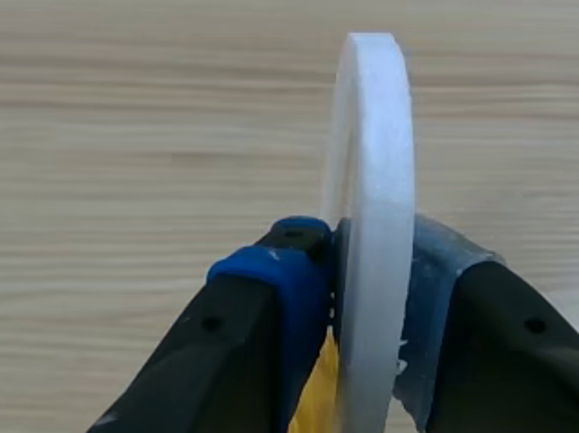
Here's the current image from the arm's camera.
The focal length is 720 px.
Q: Report the depth difference of point 251,50 with respect to point 61,320. [inches] Just the number.
A: 2.6
Q: From the camera's point of view, which is nearer: point 426,55 or point 97,346?
A: point 97,346
Q: Point 214,10 and point 514,159: which one is nearer to the camera?
A: point 514,159
